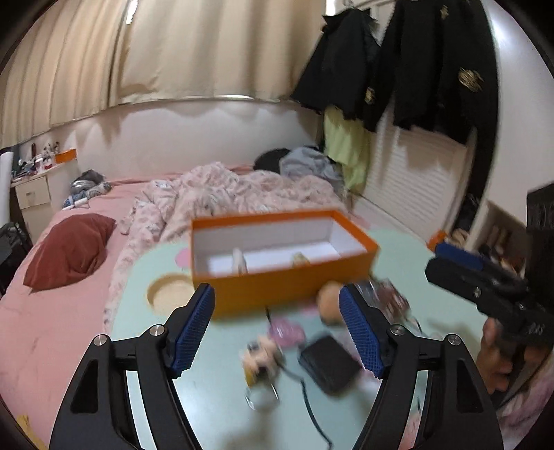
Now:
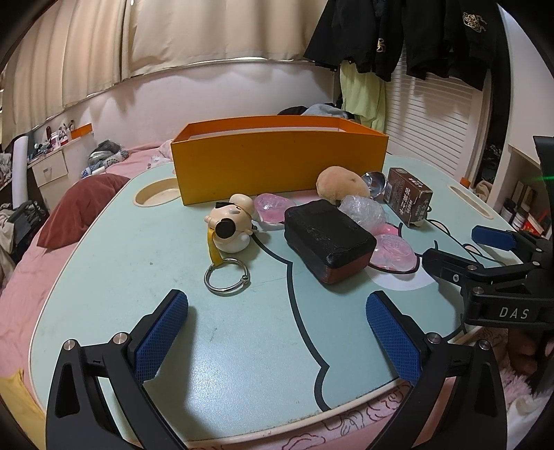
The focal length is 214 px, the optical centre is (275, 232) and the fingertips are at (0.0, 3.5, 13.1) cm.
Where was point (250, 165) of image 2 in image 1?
[264, 292]
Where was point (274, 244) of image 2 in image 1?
[289, 365]
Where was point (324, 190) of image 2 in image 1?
[324, 315]
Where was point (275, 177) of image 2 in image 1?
[283, 297]
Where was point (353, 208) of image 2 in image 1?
[348, 341]
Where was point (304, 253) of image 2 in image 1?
[315, 379]
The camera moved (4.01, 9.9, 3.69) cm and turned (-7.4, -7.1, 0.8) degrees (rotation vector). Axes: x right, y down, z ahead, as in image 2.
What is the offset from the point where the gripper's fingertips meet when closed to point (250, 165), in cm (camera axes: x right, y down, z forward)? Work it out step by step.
Match in image 1: (264, 292)
Lens distortion: small
Corrected for the turn = (264, 292) rotated by (7.4, 7.1, -0.8) degrees = (291, 263)
Parallax in y = 263 - 165 = 98 px
Pixels from centre = 263 - 232 = 31 px
Depth = (focal length · move down - pixels from centre · move ahead) / parallax = (214 · 9.9 - 31 · 3.69) / 98 = (2118.6 - 114.39) / 98 = 2004.21 / 98 = 20.5 cm
Right of the camera ≈ -2.5 cm
Down from the camera ≈ -6.6 cm
Offset = (right, down, depth) - fingertips = (-2.5, -6.6, 20.5) - (0.0, 3.5, 13.1) = (-2.5, -10.1, 7.4) cm
Would closing now pinch that exact spot? no
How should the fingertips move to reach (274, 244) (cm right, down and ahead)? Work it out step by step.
Match in image 1: (289, 365)
Lens distortion: too large to triangulate
Depth by eye ≈ 15.8 cm
Right of the camera = (x - centre x) · depth / focal length = (274 - 275) · 15.8 / 214 = -0.1 cm
Down from the camera = (y - centre y) · depth / focal length = (244 - 232) · 15.8 / 214 = 0.9 cm
Offset = (right, down, depth) - fingertips = (-0.1, 0.9, 15.8) - (0.0, 3.5, 13.1) = (-0.1, -2.6, 2.7) cm
Would closing now pinch that exact spot? no
